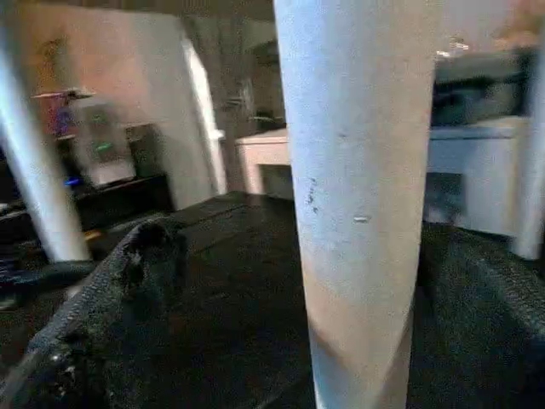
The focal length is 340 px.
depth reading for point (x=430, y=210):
78.0 cm
